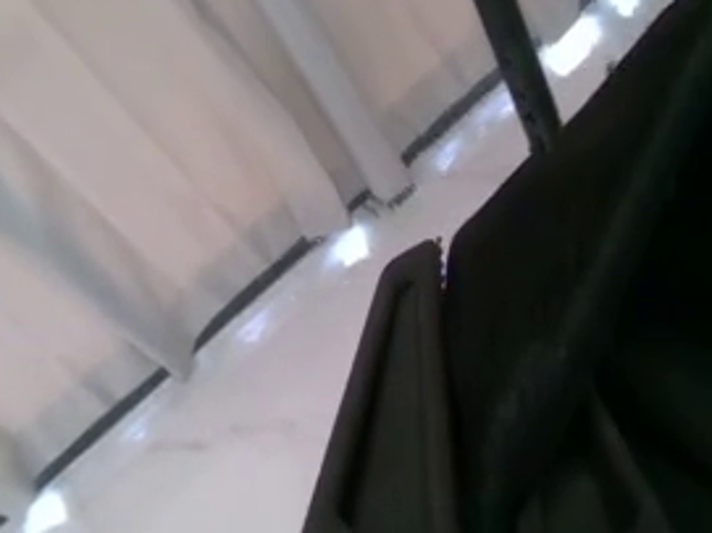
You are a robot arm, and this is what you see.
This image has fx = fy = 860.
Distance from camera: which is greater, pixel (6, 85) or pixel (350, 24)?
pixel (350, 24)
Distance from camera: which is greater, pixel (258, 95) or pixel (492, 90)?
pixel (492, 90)
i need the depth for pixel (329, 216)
167 centimetres
